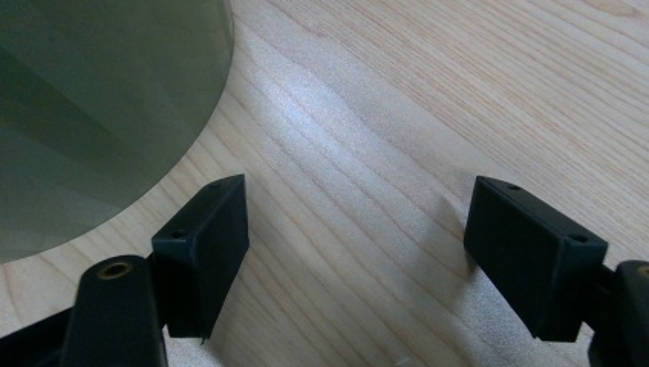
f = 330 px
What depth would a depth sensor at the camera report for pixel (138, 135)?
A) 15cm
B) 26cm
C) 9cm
C

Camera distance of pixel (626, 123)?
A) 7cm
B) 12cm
B

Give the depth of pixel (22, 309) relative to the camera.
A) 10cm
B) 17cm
A

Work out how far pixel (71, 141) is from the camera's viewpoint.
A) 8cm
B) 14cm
A

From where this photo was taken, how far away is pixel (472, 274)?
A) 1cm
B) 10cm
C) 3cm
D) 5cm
B

